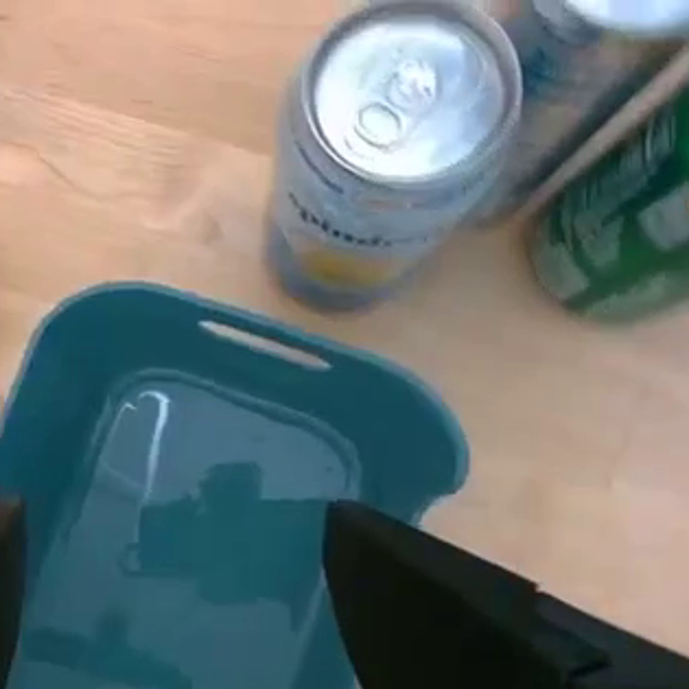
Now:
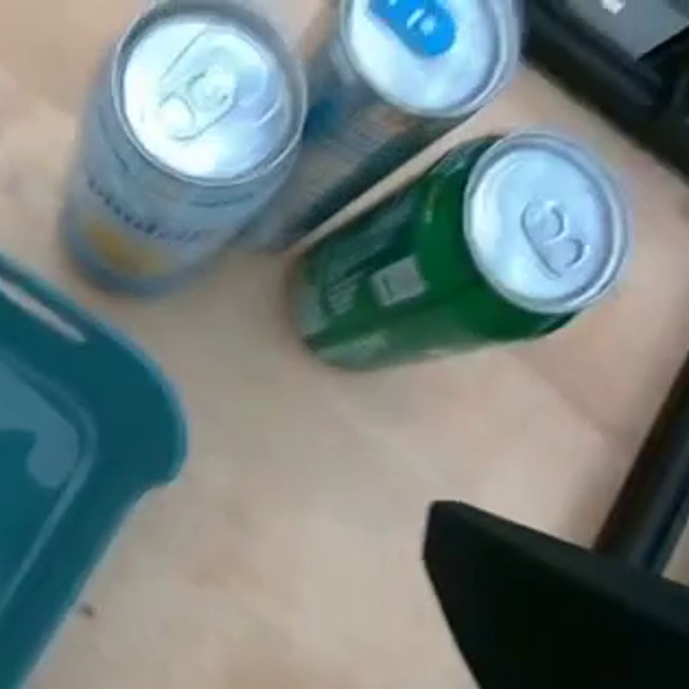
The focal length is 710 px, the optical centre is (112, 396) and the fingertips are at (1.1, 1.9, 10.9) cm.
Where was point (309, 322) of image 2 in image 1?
[565, 283]
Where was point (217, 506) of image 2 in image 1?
[505, 502]
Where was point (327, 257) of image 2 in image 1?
[571, 208]
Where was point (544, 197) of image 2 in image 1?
out of view
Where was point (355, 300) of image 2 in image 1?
[620, 247]
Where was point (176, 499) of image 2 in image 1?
[457, 505]
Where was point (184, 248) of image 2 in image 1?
[413, 250]
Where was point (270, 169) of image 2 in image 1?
[495, 147]
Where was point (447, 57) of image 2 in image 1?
out of view
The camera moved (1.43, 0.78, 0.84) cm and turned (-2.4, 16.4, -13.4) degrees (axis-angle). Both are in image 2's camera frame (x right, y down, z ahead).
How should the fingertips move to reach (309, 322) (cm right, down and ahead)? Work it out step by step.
Match in image 1: (565, 283)
Lens distortion: small, but the shift is too small to rely on once the turn is undone
Depth ≈ 29.7 cm
Right of the camera = (x - centre x) × depth / focal length = (309 - 112) × 29.7 / 710 = 8.2 cm
Down from the camera = (y - centre y) × depth / focal length = (322 - 396) × 29.7 / 710 = -3.1 cm
Offset = (right, down, depth) - fingertips = (8.2, -3.1, 29.7) - (1.1, 1.9, 10.9) = (7.1, -5.0, 18.8) cm
Between the fingers? no
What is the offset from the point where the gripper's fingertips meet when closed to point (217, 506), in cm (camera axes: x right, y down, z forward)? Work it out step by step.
Match in image 1: (505, 502)
Lens distortion: small, but the shift is too small to rely on once the turn is undone
Depth ≈ 30.9 cm
Right of the camera = (x - centre x) × depth / focal length = (217 - 112) × 30.9 / 710 = 4.6 cm
Down from the camera = (y - centre y) × depth / focal length = (506 - 396) × 30.9 / 710 = 4.8 cm
Offset = (right, down, depth) - fingertips = (4.6, 4.8, 30.9) - (1.1, 1.9, 10.9) = (3.5, 2.9, 20.0) cm
Between the fingers? no
